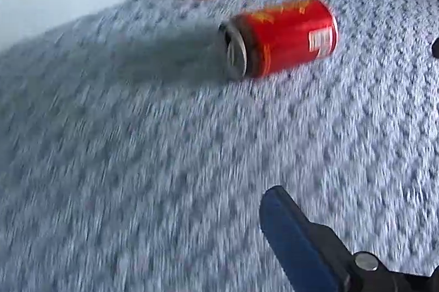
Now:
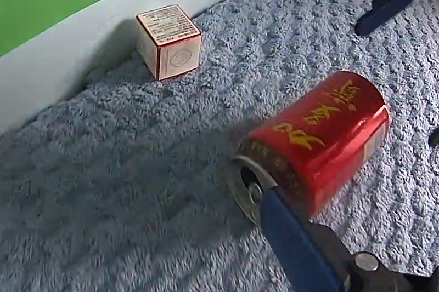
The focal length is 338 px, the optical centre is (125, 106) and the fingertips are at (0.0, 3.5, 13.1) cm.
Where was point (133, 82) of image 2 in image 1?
out of view
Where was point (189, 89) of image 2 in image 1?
[211, 5]
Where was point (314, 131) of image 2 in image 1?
[271, 17]
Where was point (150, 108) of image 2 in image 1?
[182, 15]
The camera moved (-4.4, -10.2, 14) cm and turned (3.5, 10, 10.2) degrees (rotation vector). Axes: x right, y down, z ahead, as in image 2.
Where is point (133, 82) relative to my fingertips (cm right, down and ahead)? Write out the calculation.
In image 1: out of view, so can't triangulate
Depth ≈ 33.3 cm
Right of the camera = (x - centre x) × depth / focal length = (133 - 125) × 33.3 / 338 = 0.8 cm
Down from the camera = (y - centre y) × depth / focal length = (82 - 106) × 33.3 / 338 = -2.4 cm
Offset = (right, down, depth) - fingertips = (0.8, -2.4, 33.3) - (0.0, 3.5, 13.1) = (0.8, -5.9, 20.2) cm
If I closed now, would that point be between the fingertips? no
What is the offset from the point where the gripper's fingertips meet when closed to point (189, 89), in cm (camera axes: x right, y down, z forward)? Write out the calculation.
In image 1: (211, 5)
Lens distortion: too large to triangulate
Depth ≈ 32.6 cm
Right of the camera = (x - centre x) × depth / focal length = (189 - 125) × 32.6 / 338 = 6.2 cm
Down from the camera = (y - centre y) × depth / focal length = (89 - 106) × 32.6 / 338 = -1.6 cm
Offset = (right, down, depth) - fingertips = (6.2, -1.6, 32.6) - (0.0, 3.5, 13.1) = (6.2, -5.1, 19.5) cm
If I closed now, would that point be between the fingertips? no
